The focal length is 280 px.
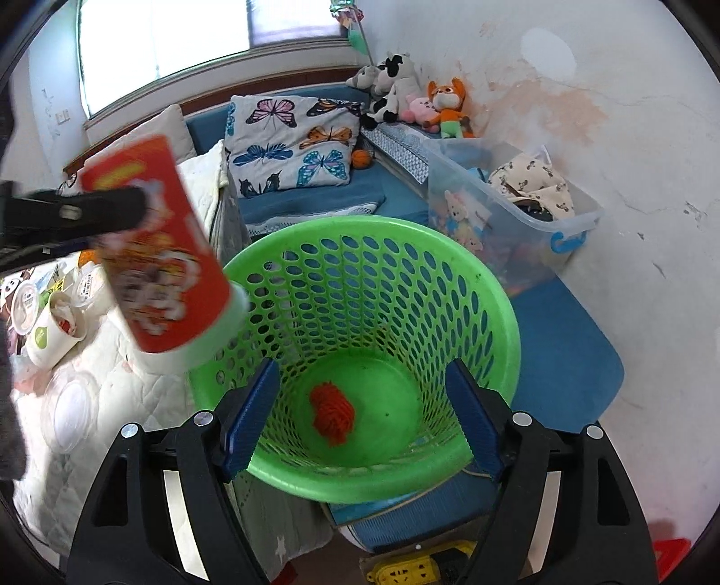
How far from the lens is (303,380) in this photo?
0.40 metres

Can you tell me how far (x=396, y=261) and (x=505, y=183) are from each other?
41.9 cm

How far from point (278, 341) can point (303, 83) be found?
1.48 m

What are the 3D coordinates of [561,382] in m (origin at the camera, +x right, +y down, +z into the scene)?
(0.425, 0.198, 0.457)

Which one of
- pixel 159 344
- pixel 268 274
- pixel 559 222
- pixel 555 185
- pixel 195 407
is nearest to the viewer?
pixel 159 344

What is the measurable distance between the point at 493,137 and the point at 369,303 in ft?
2.54

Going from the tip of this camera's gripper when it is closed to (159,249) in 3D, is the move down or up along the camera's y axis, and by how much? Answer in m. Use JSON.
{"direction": "up", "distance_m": 0.054}

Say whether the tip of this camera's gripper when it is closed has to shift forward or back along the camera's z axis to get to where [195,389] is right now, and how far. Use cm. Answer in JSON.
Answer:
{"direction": "forward", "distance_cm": 3.6}

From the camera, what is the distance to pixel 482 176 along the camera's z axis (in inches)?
27.06

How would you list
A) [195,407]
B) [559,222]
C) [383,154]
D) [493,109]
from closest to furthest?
[195,407] < [559,222] < [493,109] < [383,154]

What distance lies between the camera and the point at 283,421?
30.6 cm

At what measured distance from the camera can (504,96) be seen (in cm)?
62.2

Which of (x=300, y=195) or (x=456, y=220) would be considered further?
(x=300, y=195)

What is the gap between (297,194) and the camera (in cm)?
96.8

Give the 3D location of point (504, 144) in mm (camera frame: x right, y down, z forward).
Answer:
(450, -460, 707)

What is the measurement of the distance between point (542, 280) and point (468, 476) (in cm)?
52.9

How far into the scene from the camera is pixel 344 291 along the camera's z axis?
357 mm

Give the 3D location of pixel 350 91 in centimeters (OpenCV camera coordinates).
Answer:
(-5.8, -93.9, 106.8)

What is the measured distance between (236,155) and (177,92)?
3.407ft

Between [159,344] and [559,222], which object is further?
[559,222]

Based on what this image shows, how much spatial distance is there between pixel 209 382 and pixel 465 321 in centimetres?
23.9

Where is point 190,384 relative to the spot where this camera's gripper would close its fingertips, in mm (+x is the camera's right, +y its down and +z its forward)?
(-131, 35, 42)

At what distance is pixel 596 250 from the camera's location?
51.7 cm

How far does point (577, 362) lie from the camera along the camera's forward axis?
482mm

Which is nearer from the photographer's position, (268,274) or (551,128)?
(268,274)

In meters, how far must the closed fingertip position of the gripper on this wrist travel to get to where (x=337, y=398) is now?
0.28

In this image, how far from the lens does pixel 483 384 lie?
197 millimetres
